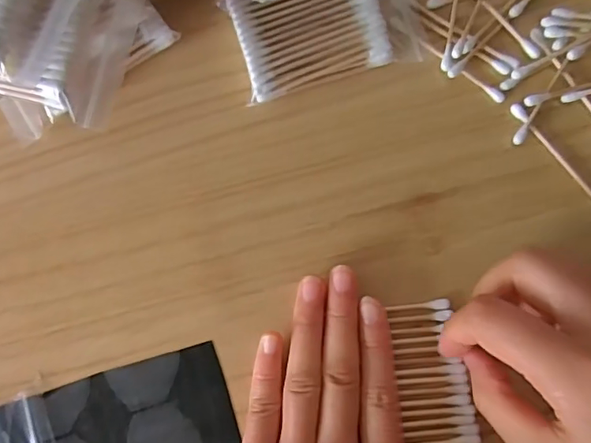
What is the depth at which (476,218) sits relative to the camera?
26.6cm

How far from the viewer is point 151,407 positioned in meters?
0.249

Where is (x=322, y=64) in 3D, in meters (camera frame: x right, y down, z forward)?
(0.013, -0.078, 0.261)

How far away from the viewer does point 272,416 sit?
0.776 ft

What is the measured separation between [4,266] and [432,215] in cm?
21.6

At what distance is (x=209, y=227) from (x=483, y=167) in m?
0.140

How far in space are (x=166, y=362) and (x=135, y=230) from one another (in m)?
0.067

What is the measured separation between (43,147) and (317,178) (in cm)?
14.0

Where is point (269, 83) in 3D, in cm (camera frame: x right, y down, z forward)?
(-1.3, -6.8, 25.8)

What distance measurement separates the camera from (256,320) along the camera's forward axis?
10.08 inches

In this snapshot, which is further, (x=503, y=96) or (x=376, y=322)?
(x=503, y=96)

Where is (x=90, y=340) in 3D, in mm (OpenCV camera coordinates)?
(-101, 59, 254)

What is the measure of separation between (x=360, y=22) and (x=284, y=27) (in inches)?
1.47

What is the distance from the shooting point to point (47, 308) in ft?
0.832

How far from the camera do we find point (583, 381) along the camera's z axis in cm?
18.0

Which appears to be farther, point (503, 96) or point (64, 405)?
point (503, 96)

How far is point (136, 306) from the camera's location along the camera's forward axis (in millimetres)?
257

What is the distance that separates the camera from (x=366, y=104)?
0.268 metres

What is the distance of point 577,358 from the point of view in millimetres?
182

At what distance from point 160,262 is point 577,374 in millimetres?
181

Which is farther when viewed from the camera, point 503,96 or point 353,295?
point 503,96
